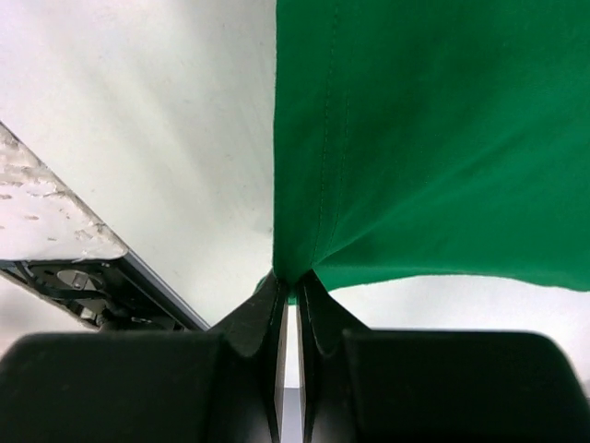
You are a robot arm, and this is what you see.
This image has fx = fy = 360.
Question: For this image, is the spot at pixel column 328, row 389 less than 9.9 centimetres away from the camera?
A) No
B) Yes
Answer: B

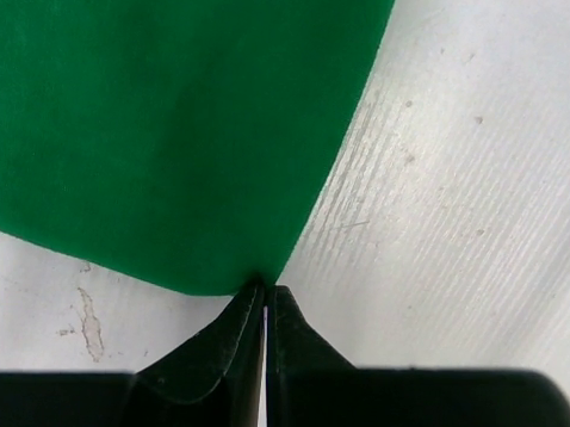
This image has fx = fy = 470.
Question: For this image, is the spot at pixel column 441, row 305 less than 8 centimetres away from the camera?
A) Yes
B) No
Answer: B

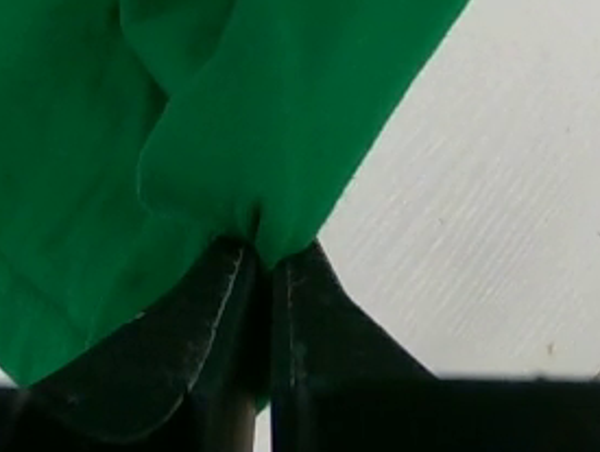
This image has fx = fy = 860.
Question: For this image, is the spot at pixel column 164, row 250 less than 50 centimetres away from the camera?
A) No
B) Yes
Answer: B

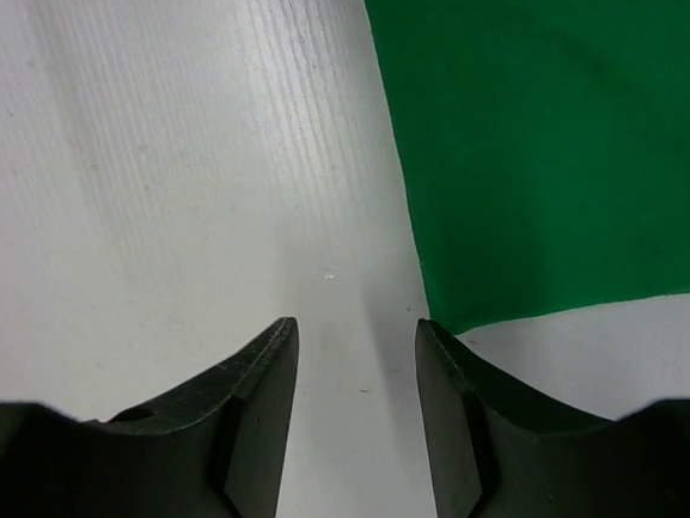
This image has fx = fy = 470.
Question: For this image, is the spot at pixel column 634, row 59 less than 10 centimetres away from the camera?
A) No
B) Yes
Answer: A

